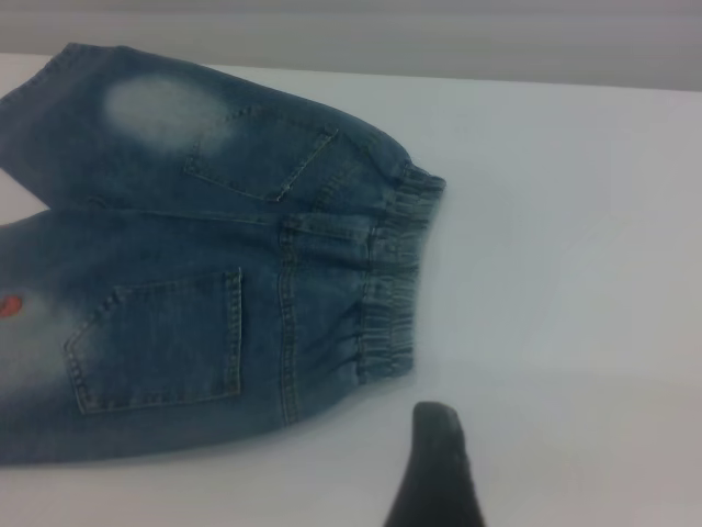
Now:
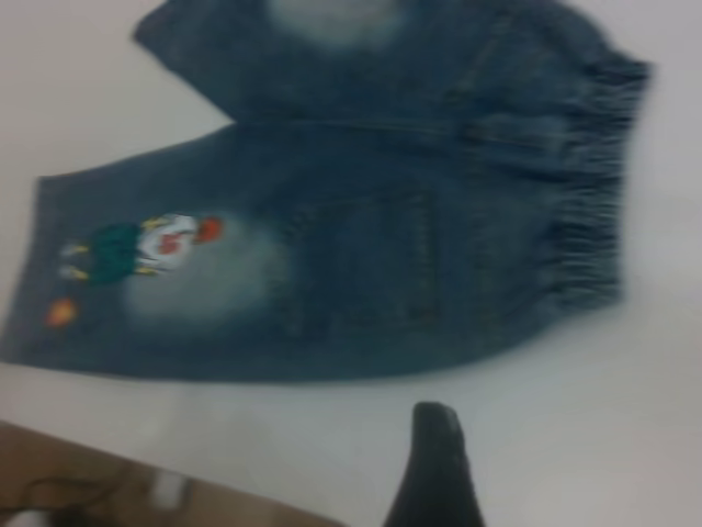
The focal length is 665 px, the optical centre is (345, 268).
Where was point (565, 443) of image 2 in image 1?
[359, 508]
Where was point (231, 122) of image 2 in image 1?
[48, 209]
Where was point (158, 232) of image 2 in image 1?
out of view
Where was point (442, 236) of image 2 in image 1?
[254, 315]
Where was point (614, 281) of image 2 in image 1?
[407, 351]
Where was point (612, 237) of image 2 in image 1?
[406, 315]
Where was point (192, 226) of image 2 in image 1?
out of view
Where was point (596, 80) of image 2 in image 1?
[396, 189]
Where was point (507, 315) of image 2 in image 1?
[310, 386]
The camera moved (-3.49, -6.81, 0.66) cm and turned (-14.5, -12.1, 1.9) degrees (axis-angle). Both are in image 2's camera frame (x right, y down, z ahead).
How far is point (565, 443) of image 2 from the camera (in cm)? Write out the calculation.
Match in image 1: (359, 508)
Lens distortion: small
Corrected for the turn = (359, 508) rotated by (14.5, 12.1, -1.9) degrees = (503, 331)
Shift in y = 331 − 443 = -112 px
Pixels from centre = 331 − 268 = 63 px
Depth = (focal length × move down − pixels from centre × move ahead) ÷ shift = (665 × (-6.81) − 63 × 0.66) ÷ (-112) = (-4528.65 − 41.58) ÷ (-112) = -4570.23 ÷ (-112) = 40.8 cm
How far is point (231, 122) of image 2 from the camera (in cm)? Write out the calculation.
Match in image 1: (48, 209)
Lens distortion: small
Corrected for the turn = (48, 209) rotated by (14.5, 12.1, -1.9) degrees = (189, 49)
Shift in y = 49 − 122 = -73 px
Pixels from centre = 49 − 268 = -219 px
Depth = (focal length × move down − pixels from centre × move ahead) ÷ shift = (665 × (-6.81) − (-219) × 0.66) ÷ (-73) = (-4528.65 − (-144.54)) ÷ (-73) = -4384.11 ÷ (-73) = 60.1 cm
